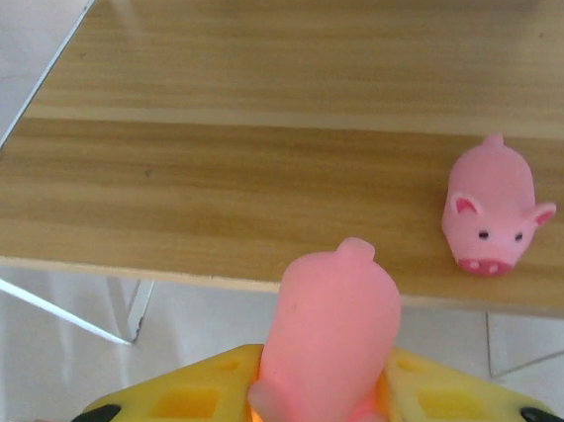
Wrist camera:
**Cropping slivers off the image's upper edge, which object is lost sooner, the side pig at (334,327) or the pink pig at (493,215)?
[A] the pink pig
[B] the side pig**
A

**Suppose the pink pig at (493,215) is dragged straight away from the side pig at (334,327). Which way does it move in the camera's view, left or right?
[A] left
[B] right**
B

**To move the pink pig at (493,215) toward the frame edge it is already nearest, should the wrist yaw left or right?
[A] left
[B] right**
A

